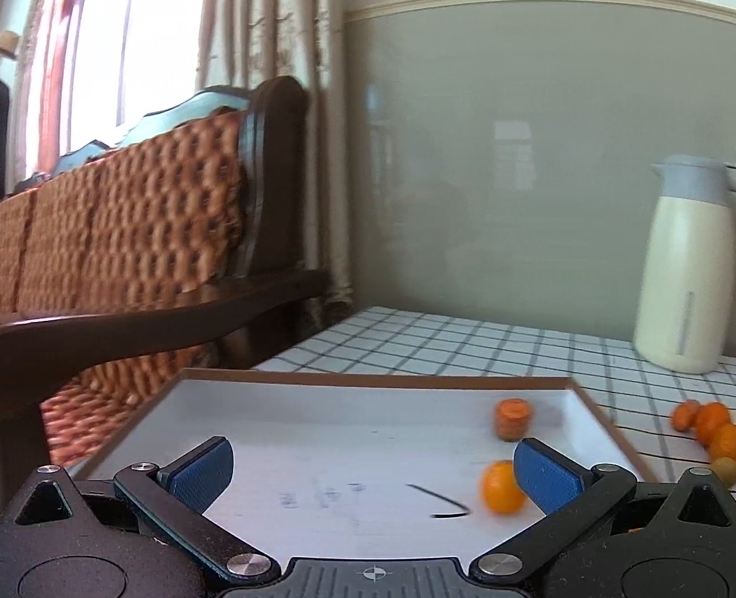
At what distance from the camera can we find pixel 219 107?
0.68 meters

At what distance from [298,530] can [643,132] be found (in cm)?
66.2

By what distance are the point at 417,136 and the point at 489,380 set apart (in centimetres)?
48.8

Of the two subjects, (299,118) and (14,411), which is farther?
(299,118)

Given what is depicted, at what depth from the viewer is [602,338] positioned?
589mm

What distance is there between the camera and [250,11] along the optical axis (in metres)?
0.68

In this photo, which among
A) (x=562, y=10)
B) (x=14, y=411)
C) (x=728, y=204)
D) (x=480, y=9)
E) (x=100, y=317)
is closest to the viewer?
(x=14, y=411)

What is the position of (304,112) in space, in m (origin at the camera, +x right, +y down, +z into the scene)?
(-0.109, -0.324, 0.687)

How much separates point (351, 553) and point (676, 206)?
0.51 m

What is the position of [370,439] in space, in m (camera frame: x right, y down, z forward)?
(0.002, 0.108, 0.317)

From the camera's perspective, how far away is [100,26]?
1214 millimetres

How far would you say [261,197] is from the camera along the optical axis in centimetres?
62.6

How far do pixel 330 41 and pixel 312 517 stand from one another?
2.372ft

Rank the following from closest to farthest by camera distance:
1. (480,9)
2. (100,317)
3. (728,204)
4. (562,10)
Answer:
1. (100,317)
2. (728,204)
3. (562,10)
4. (480,9)

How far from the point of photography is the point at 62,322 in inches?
11.96

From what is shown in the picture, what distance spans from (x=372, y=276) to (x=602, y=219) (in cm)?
40.4

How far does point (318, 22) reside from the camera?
655 mm

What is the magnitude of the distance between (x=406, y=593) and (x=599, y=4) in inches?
30.31

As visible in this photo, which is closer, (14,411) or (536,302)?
(14,411)

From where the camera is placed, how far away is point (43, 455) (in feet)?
0.97

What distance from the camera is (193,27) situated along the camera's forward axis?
2.445 ft

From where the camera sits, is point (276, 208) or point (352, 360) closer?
point (352, 360)

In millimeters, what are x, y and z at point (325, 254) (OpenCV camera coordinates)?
(-75, -78, 744)
